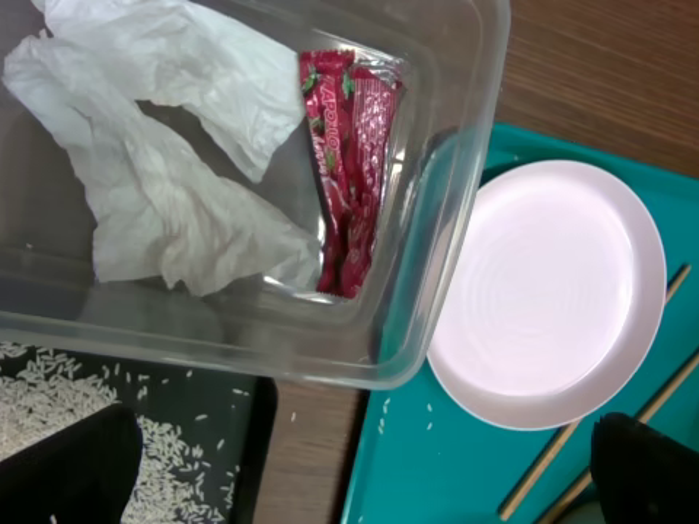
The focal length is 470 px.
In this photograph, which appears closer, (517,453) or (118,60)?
(118,60)

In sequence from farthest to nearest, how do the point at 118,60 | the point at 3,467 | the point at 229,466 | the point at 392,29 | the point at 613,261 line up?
the point at 613,261 → the point at 229,466 → the point at 392,29 → the point at 118,60 → the point at 3,467

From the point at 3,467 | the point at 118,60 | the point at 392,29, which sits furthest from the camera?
the point at 392,29

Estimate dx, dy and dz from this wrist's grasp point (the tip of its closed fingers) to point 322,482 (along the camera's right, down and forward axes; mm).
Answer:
(-21, 119, 232)

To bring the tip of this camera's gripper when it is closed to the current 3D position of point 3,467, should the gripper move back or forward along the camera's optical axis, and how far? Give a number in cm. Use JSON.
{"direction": "back", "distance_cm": 2.7}

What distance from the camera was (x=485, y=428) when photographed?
0.34 meters

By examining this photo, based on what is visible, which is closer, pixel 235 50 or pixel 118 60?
pixel 118 60

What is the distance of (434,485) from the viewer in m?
0.34

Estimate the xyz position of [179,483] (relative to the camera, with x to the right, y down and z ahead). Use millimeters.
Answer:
(-108, 142, 305)

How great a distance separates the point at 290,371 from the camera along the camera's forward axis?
20.2 centimetres

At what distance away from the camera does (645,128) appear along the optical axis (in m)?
0.33

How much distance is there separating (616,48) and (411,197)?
0.18 m

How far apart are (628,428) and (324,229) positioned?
219 mm

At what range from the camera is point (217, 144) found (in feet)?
0.89

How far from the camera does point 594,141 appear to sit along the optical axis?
0.33 metres

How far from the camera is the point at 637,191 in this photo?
1.099 feet

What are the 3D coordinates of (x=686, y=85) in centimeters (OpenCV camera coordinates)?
(24.7, -13.0, 33.4)

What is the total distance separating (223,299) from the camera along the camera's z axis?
0.27m

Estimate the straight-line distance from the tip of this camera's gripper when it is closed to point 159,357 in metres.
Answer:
0.12

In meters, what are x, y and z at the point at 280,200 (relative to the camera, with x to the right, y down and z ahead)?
(-0.040, -0.036, 0.280)

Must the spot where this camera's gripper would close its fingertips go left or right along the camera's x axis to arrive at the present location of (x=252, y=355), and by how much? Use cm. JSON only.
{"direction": "left", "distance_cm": 4.5}

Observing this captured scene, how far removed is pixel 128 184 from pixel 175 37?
7.9cm

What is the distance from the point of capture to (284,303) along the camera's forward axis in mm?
286

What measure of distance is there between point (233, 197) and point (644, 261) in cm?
28.4

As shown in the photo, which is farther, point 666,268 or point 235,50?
point 666,268

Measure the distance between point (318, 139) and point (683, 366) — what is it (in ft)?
1.12

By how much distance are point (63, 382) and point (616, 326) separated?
1.221ft
